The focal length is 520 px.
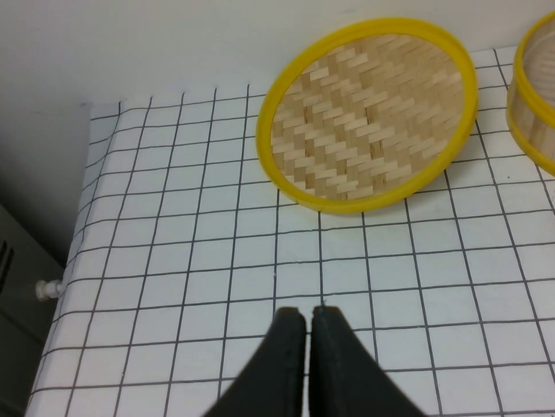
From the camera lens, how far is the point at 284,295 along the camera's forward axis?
52.6 centimetres

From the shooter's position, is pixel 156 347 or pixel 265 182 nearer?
pixel 156 347

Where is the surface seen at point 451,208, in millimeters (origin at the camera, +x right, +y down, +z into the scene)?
(186, 0, 552)

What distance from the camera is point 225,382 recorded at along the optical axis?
0.48 meters

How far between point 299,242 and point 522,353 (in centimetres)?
23.9

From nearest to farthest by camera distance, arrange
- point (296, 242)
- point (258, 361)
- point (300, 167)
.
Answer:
point (258, 361)
point (296, 242)
point (300, 167)

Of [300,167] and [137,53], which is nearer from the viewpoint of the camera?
[300,167]

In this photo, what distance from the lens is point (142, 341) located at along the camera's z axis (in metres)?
0.52

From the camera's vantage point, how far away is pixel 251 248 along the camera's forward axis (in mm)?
571

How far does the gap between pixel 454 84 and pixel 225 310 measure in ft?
1.13

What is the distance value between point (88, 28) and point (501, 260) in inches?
22.29

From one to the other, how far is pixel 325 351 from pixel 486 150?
55.5 centimetres

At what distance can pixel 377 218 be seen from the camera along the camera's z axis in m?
0.56

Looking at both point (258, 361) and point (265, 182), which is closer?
point (258, 361)

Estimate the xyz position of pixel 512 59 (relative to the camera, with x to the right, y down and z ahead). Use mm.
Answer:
(307, -194, 677)

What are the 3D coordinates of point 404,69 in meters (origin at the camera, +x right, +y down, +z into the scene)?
(0.152, -0.165, 0.621)

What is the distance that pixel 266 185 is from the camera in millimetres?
625

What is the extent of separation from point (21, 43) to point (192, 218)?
13.13 inches

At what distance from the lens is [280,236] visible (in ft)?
1.88

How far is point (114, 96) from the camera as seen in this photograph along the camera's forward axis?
0.77 m

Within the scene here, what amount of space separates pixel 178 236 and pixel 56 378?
18.8 cm

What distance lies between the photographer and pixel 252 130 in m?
0.69

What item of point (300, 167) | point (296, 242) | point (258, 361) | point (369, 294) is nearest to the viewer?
point (258, 361)
